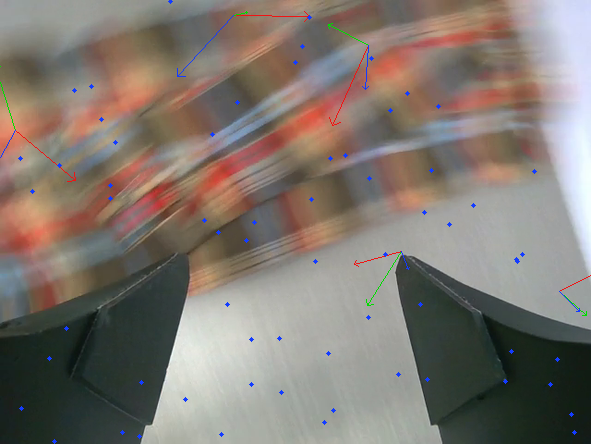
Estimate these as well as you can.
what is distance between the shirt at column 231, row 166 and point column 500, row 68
13.1 inches
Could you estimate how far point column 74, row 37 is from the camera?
12.7 inches
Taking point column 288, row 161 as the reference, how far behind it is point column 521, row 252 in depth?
2.9 inches
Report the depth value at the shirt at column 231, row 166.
13.5 inches
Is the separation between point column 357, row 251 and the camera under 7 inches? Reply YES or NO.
NO
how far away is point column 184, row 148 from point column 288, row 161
3.9 inches
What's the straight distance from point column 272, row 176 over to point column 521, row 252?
12.1 inches
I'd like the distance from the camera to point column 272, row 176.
13.6 inches
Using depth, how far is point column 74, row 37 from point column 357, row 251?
13.1 inches
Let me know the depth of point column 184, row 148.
13.3 inches
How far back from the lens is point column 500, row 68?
16.4 inches
